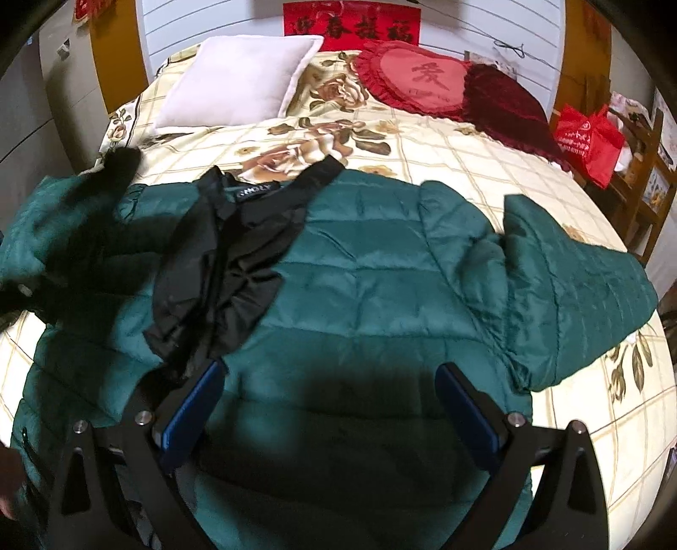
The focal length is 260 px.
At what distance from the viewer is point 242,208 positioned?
22.0cm

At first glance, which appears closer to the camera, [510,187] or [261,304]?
[261,304]

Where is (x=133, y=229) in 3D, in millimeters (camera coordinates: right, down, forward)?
(-214, -66, 223)

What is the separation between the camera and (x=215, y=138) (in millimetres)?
450

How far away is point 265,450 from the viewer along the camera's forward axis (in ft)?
0.363

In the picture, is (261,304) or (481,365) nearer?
(481,365)

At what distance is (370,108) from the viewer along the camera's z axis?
65.1 cm

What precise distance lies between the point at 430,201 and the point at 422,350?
0.140 metres

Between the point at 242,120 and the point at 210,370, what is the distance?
24.59 inches

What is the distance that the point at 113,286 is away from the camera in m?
0.177

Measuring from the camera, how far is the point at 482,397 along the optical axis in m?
0.077

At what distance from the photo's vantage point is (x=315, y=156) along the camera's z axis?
0.351m

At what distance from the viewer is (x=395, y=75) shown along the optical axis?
60.9cm

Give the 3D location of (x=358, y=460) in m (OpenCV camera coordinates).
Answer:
(0.016, 0.085, 0.108)

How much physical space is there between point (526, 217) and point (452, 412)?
171 millimetres

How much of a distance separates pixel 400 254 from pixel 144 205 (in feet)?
0.953

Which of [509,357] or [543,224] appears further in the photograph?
[543,224]

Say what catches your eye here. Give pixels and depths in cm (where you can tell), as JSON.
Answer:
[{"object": "red shopping bag", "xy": [593, 140]}, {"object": "red heart-shaped cushion", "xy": [419, 81], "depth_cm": 59.5}, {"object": "dark green quilted puffer jacket", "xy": [381, 271], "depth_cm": 18.1}, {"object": "white square pillow", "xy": [241, 81], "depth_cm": 46.8}]
